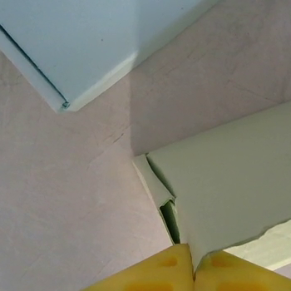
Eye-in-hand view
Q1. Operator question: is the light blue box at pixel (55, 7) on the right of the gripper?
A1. no

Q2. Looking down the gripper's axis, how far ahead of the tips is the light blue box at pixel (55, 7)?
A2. The light blue box at pixel (55, 7) is 3.8 in ahead.

